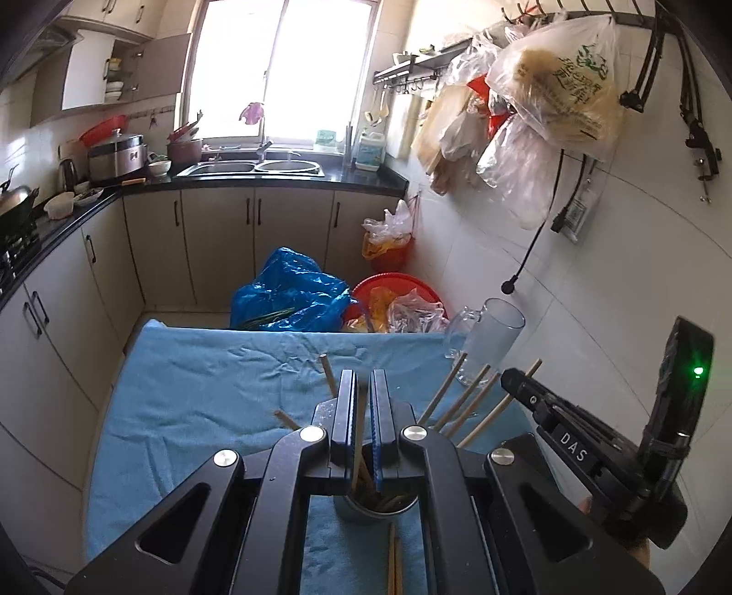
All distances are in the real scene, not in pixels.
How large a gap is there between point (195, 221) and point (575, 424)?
1.448m

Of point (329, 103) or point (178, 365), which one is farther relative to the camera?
point (329, 103)

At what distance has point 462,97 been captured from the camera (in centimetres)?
65.9

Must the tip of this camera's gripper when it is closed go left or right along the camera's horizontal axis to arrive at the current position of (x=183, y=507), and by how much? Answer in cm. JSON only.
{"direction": "left", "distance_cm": 4.4}

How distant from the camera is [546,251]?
54.0 centimetres

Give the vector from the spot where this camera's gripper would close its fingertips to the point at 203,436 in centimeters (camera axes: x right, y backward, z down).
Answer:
(-21.8, -17.8, 14.5)

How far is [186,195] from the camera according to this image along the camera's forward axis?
3.420 feet

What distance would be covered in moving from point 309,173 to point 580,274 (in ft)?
4.010

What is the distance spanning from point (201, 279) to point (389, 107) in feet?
4.726

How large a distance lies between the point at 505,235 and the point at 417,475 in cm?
74.3

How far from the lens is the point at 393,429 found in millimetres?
83

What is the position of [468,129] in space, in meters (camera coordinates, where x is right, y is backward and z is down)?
(0.308, -0.669, -0.516)

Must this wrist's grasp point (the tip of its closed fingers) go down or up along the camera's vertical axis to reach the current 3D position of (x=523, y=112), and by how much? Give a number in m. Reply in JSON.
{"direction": "up", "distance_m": 0.397}

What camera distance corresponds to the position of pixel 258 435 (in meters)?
0.337

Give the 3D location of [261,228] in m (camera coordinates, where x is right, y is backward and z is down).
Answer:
(-0.487, -1.244, -0.366)

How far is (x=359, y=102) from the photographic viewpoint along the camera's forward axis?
4.547ft

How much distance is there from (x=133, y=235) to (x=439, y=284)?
1.493 metres

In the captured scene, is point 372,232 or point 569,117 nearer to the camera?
point 569,117

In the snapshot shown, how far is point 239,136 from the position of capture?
144.2 cm

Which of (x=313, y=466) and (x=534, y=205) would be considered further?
(x=534, y=205)

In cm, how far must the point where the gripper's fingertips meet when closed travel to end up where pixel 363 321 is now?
66.3

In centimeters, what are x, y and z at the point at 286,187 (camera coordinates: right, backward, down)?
(-34.8, -115.9, -52.8)

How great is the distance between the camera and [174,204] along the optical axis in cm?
104.7

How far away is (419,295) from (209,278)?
1.092m

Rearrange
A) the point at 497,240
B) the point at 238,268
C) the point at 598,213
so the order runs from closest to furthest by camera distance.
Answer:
the point at 598,213 → the point at 497,240 → the point at 238,268

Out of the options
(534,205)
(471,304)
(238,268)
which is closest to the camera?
(534,205)

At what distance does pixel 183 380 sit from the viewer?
1.203ft
